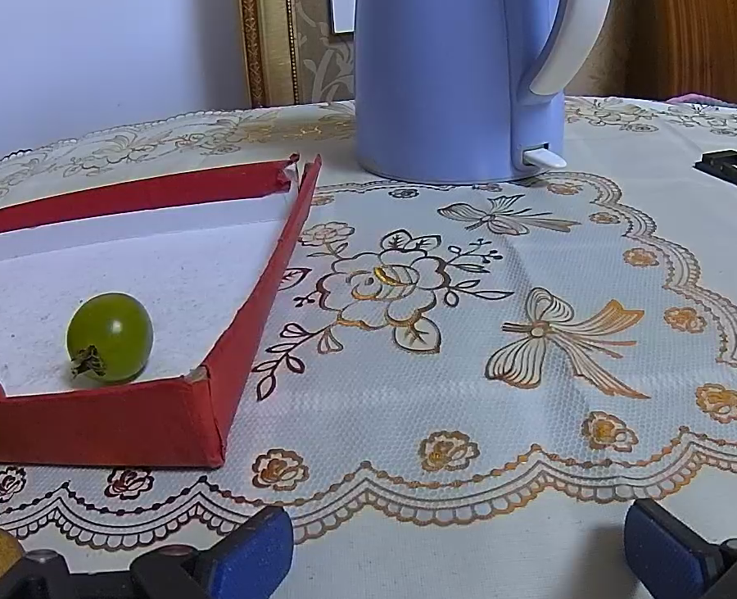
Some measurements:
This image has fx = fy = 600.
Find the depth of point (x=373, y=564). In m, please. 0.148 m
For this image, determine the depth of point (x=617, y=58). In m, please. 0.953 m
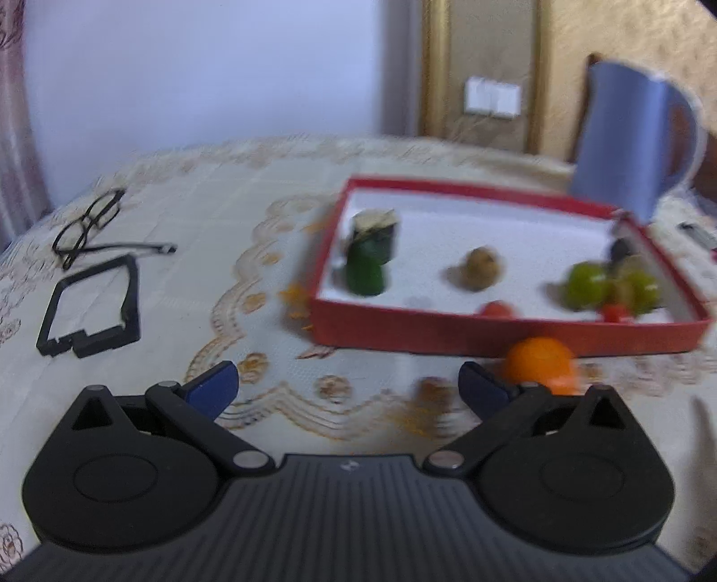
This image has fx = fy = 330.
Find the depth of the orange located at (x=540, y=363). In m, please. 0.132 m
For this image, determine the depth of point (x=152, y=43). In m, please. 0.606 m
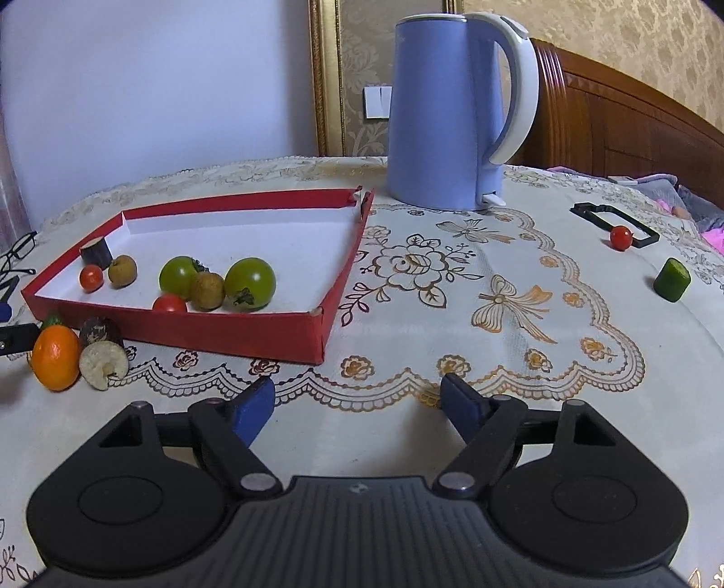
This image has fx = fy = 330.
Find the depth of the red tomato located at (x=620, y=236). In m, please. 0.277 m
For this image, determine the depth of point (x=410, y=364). In m, please. 0.179 m
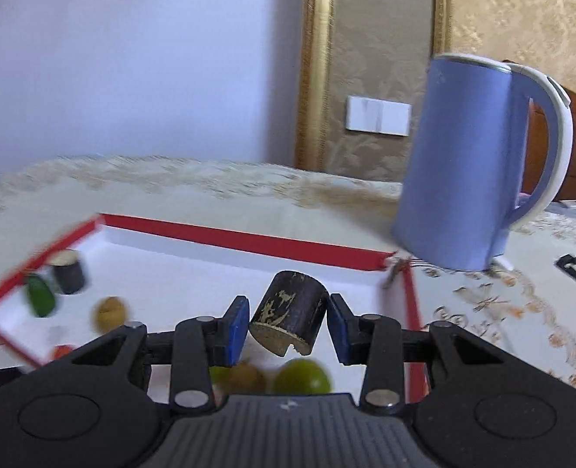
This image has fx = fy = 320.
Find the depth of the kettle located at (x=461, y=161). In m, please. 0.289 m
For this image, determine the depth of point (x=445, y=268). In m, please. 0.329 m
